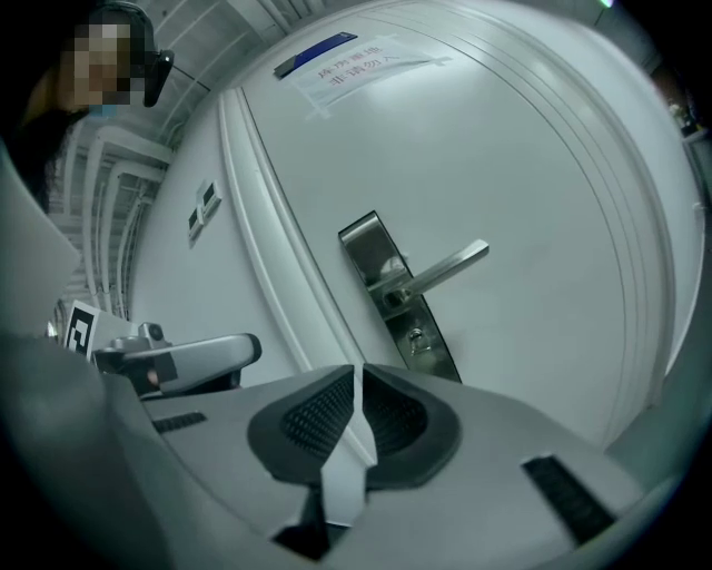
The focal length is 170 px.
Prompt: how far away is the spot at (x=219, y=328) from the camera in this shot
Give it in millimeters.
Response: 378 millimeters

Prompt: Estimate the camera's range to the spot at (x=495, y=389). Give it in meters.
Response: 0.21 meters

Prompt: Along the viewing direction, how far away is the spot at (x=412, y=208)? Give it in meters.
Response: 0.23 meters

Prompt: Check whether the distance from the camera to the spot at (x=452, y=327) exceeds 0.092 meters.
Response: yes

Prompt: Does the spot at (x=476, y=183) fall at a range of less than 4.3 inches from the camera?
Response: no

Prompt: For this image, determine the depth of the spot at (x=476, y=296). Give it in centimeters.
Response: 21 centimeters

